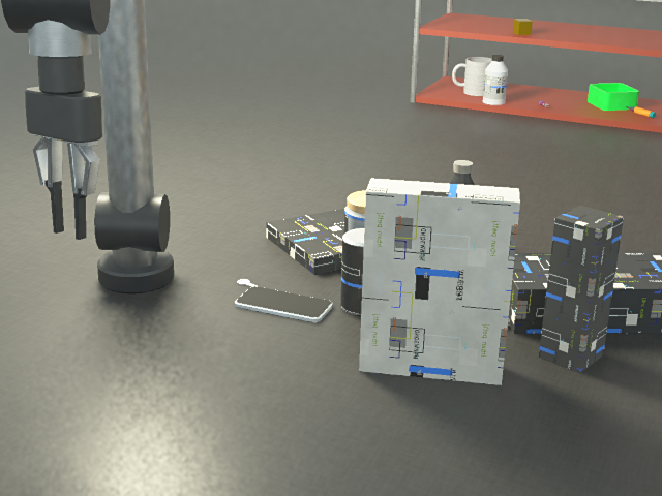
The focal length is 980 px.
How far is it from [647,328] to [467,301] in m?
0.352

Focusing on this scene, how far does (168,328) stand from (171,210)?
1.639 feet

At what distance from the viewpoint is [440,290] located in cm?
128.7

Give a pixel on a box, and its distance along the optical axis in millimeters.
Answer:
[579, 286], 1324 millimeters

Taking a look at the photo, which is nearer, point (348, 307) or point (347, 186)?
point (348, 307)

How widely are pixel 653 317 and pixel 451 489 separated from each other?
0.521 meters

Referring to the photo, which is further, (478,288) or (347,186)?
(347,186)

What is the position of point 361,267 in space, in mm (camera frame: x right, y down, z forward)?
(46, 29, 1470)

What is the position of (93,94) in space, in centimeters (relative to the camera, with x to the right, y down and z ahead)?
(-28.2, -18.2, 115.9)

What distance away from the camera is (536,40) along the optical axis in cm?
253.7

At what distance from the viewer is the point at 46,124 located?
1170 mm

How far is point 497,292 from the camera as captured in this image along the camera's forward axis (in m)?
1.275

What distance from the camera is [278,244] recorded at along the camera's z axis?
1748 millimetres

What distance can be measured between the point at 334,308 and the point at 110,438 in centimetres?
46.0

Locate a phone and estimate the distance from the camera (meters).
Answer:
(284, 304), 1.520 meters

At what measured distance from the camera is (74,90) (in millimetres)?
1157

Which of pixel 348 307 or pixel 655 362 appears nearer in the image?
pixel 655 362

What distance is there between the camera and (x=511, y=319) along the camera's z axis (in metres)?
1.478

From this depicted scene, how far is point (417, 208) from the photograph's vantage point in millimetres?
1248
